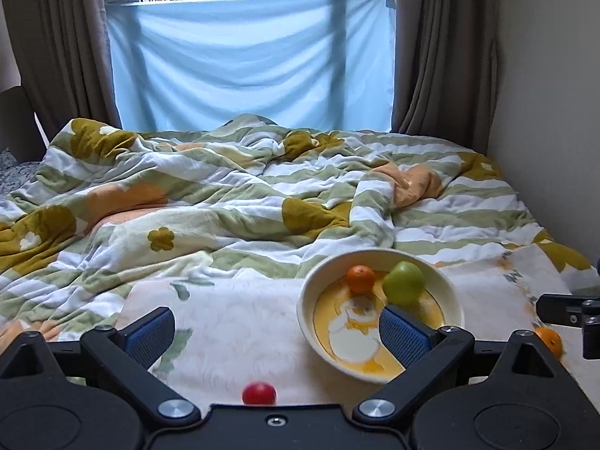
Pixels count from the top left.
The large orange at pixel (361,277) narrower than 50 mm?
yes
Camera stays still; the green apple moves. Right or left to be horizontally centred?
left
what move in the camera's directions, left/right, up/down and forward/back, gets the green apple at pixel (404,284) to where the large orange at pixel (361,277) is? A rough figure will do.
44 mm left / 5 mm up / 28 mm forward
